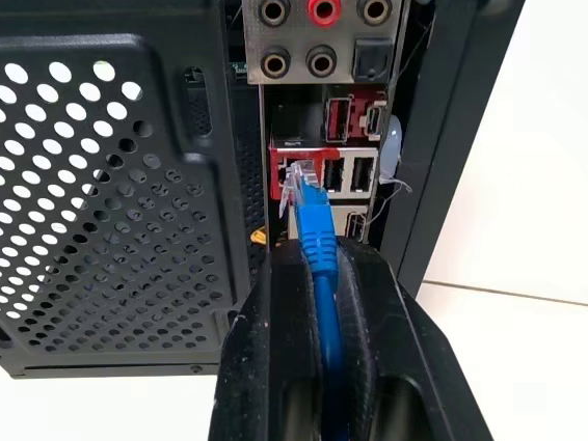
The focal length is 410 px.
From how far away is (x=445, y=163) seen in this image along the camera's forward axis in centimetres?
11.9

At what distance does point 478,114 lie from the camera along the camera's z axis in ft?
0.36

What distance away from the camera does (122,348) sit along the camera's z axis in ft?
0.59

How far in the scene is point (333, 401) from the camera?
0.223ft

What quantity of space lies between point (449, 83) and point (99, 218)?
10.9 centimetres

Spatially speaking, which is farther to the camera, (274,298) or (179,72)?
(179,72)

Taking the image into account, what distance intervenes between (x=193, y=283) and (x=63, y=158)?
2.52 inches

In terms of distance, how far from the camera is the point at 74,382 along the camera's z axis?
204 mm

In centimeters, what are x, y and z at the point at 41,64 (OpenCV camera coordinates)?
(-5.9, -3.7, 9.2)

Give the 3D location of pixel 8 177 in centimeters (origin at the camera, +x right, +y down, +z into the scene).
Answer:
(-8.3, -1.2, 11.3)

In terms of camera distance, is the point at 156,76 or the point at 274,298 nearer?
the point at 274,298

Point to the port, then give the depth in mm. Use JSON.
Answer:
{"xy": [286, 164], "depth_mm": 119}

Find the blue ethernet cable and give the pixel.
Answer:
(313, 230)

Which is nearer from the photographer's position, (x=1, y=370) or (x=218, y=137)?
(x=218, y=137)

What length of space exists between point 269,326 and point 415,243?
9.1 cm

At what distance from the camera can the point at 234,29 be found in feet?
0.31

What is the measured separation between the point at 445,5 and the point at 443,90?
2.1cm

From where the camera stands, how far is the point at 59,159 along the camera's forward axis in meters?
0.11

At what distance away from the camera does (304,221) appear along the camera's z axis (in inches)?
3.79
